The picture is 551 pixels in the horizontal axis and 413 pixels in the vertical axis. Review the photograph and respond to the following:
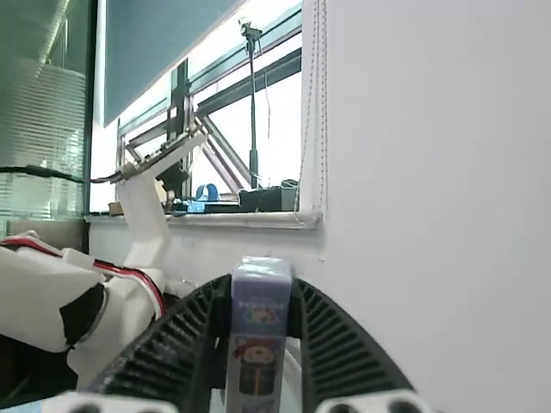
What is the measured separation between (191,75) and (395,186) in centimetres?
127.6

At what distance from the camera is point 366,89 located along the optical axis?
636 mm

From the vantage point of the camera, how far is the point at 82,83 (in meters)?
2.122

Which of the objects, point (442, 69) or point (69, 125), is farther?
point (69, 125)

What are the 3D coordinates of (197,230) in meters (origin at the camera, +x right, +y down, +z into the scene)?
(-0.247, 0.066, 1.111)

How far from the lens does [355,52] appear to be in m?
0.660

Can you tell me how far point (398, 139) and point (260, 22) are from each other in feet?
2.286

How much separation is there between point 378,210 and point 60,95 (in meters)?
2.074

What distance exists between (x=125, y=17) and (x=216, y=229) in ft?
4.313

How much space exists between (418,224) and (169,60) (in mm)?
1162

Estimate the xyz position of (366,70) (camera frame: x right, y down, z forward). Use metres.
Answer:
(0.136, -0.224, 0.638)

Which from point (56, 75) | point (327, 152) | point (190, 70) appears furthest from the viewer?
point (56, 75)

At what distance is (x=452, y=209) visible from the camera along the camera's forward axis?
1.662ft

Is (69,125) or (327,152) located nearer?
(327,152)

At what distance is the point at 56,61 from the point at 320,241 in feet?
6.679

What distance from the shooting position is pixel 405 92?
0.576 m

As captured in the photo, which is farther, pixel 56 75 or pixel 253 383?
pixel 56 75

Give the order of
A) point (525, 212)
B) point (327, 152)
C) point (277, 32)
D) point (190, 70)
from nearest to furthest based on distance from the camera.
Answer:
point (525, 212)
point (327, 152)
point (277, 32)
point (190, 70)

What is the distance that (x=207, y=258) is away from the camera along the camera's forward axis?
41.46 inches

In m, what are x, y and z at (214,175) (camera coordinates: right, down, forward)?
(-0.265, -0.120, 1.492)

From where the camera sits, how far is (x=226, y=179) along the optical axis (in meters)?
1.428

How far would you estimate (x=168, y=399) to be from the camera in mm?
77

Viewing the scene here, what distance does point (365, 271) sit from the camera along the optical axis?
0.614m
